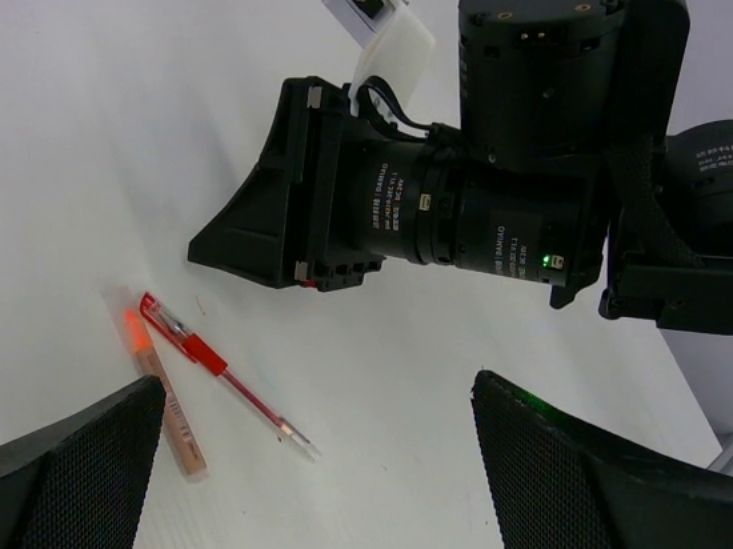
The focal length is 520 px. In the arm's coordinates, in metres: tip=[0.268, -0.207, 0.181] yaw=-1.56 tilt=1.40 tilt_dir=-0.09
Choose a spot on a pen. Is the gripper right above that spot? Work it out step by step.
Pen: at (175, 331)
Where the gripper would land: (158, 483)
Gap right in the image ≈ -0.004 m
Gap up in the image ≈ 0.088 m
Image right, in the arm's axes = (cos(yaw), sin(yaw)) = (cos(-1.56), sin(-1.56)) = (0.011, -1.000)
Image up, in the arm's axes = (-sin(yaw), cos(yaw)) = (1.000, 0.011)
Move = gap right × image right + gap up × image up = -0.004 × (0.011, -1.000) + 0.088 × (1.000, 0.011) = (0.088, 0.005) m
Target = tip + move = (0.268, -0.207) + (0.088, 0.005) = (0.356, -0.202) m
Distance to move = √(0.088² + 0.005²) = 0.088 m
Lined up (within 0.02 m)? 0.088 ≥ 0.02, so no
